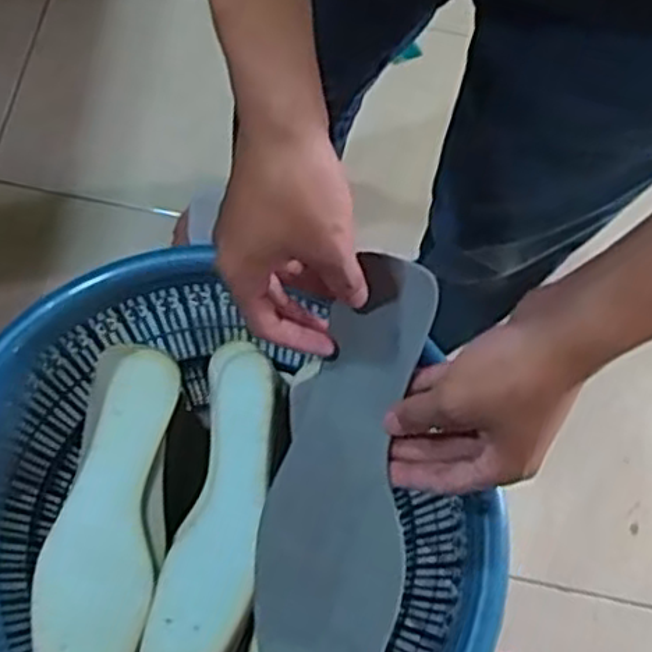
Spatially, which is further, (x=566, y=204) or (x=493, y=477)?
(x=566, y=204)

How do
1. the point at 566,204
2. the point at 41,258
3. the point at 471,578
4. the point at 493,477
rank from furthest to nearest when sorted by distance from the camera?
the point at 41,258, the point at 566,204, the point at 471,578, the point at 493,477

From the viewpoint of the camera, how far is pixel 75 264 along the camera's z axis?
1244 millimetres

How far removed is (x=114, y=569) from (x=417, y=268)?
326 millimetres

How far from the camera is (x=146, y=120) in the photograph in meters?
1.340

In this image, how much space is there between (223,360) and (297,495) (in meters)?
0.203

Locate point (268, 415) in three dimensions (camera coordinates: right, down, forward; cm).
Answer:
(-4.4, 6.8, 66.2)

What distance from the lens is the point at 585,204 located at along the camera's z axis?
61.9cm

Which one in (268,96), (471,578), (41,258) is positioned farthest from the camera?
(41,258)

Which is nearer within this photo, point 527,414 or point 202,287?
point 527,414

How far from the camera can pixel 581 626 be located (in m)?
1.158

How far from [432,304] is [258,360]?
214 mm

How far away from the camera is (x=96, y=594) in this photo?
630 millimetres

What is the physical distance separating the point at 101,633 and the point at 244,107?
410 millimetres

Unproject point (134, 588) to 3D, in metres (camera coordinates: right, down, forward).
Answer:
(-0.140, 0.192, 0.636)

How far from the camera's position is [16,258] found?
1243 millimetres

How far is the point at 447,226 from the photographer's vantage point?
749mm

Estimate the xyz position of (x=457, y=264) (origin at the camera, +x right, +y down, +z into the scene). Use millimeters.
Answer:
(116, -55, 766)

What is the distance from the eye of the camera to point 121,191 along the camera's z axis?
51.50 inches

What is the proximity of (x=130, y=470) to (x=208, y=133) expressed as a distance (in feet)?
2.717

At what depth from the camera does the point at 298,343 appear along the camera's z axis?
1.635ft

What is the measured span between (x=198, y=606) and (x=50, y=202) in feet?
2.722

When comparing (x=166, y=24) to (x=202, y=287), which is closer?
(x=202, y=287)
